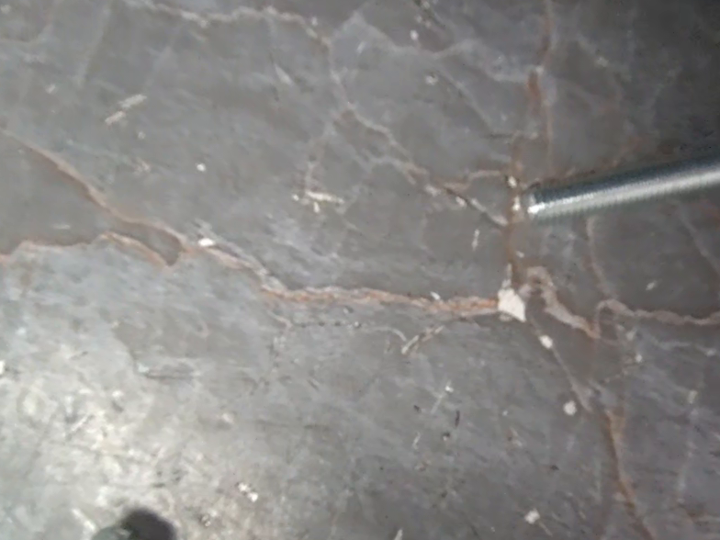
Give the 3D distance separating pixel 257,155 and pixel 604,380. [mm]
64
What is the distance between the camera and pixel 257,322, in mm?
100
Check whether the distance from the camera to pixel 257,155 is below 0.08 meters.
No.
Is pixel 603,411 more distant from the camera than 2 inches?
Yes.
